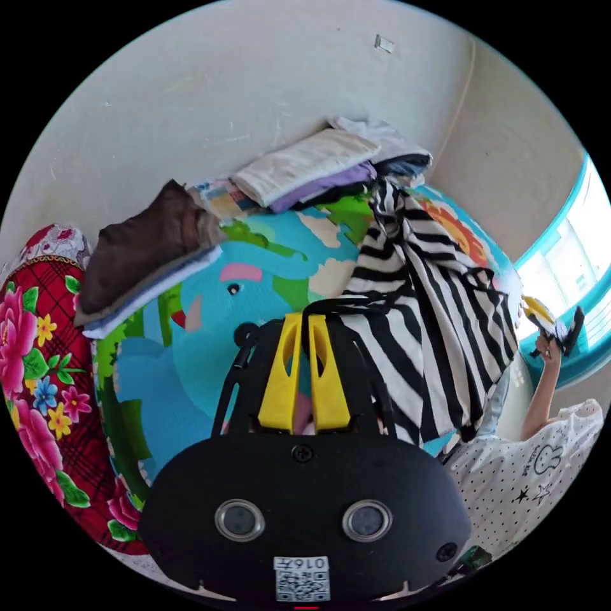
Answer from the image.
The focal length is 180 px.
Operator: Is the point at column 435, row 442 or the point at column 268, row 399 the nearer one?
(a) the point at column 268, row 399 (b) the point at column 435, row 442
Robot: a
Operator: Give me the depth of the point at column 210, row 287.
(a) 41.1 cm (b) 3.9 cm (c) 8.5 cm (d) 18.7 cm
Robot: a
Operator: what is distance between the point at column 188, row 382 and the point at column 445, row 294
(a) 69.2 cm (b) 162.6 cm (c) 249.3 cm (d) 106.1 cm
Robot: a
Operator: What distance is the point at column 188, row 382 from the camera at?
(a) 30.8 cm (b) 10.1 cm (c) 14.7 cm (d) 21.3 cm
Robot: a
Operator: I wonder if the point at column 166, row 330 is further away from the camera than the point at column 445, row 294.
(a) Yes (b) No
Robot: b
